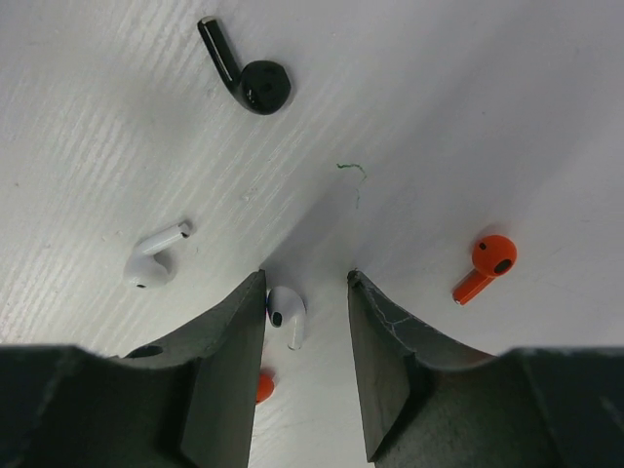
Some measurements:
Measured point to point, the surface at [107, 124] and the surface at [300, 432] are 0.164 meters apart.
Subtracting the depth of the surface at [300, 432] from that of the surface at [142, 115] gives -0.067 meters.
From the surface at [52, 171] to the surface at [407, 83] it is 0.125 meters.
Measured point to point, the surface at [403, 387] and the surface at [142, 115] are 0.114 meters apart.
